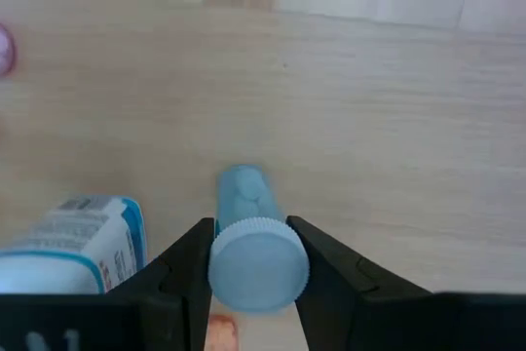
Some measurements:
How far away from the fingertips is the white bottle, in cm?
5.4
